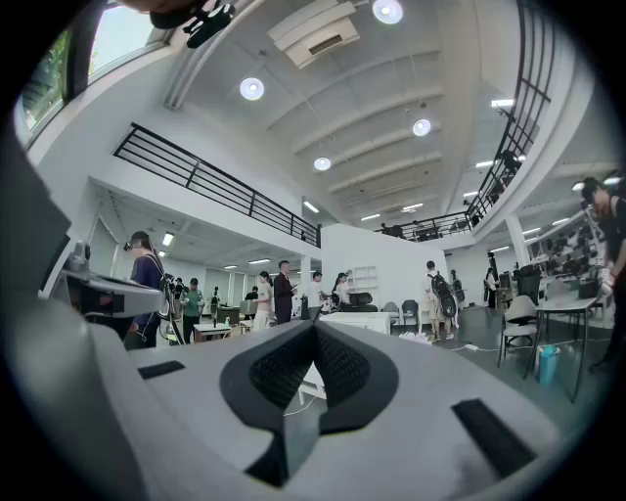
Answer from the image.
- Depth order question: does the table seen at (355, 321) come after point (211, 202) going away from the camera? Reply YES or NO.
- NO.
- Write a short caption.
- People at work in a bright, high-ceilinged hall, seen from a gripper's camera.
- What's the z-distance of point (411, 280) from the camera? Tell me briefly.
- Maybe 3.79 metres.
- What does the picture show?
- A fisheye view past a dark gripper shows a large white room where several people stand among tables, chairs and equipment.
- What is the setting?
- It is a spacious indoor workspace with white walls, a curved ceiling and an upper level with black railings.
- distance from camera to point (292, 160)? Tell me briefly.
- It's about 5.41 metres away.
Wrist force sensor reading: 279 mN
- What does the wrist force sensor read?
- The wrist force sensor reads 279 mN.
